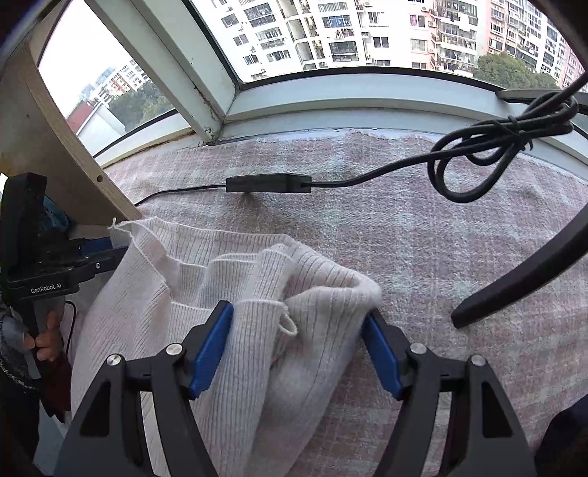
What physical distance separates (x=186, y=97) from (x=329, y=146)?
0.147m

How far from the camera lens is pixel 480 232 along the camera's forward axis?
0.110 meters

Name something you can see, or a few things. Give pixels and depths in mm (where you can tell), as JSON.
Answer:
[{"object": "window sill", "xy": [331, 110]}, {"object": "black tripod leg", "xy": [522, 279]}, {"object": "inline box", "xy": [268, 182], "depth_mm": 139}]

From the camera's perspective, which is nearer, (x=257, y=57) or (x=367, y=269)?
(x=367, y=269)

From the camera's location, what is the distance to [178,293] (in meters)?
0.149

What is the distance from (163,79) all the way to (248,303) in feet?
0.664

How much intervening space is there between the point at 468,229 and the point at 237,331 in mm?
148

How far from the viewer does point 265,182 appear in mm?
140

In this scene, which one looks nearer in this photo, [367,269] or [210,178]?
[367,269]

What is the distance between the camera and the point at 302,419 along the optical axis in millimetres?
94

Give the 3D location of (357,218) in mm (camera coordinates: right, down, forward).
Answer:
(40, -16, 139)

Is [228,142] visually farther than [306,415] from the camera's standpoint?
Yes

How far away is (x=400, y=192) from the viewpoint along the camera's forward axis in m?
0.137

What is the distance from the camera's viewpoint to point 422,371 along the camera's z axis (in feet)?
0.199

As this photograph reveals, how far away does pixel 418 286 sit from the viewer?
0.370 ft

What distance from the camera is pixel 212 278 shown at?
0.456 feet

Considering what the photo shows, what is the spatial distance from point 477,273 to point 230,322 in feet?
0.475

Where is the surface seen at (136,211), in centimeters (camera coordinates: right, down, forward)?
(-18.0, -3.7, 20.8)
